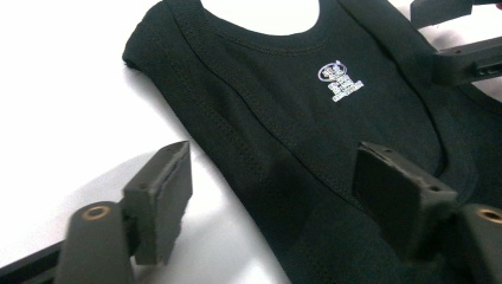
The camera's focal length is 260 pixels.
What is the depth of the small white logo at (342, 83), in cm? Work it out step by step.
True size ≈ 2.2 cm
Edge pixels: (330, 64), (349, 94)
Size in pixels = sqrt((349 - 330)^2 + (94 - 64)^2) = 36 px
Distance from the camera = focal length * true size / size in pixels = 260 * 2.2 / 36 = 15.9 cm
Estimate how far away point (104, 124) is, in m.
0.11
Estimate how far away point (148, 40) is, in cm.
11.9
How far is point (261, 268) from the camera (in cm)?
10.4
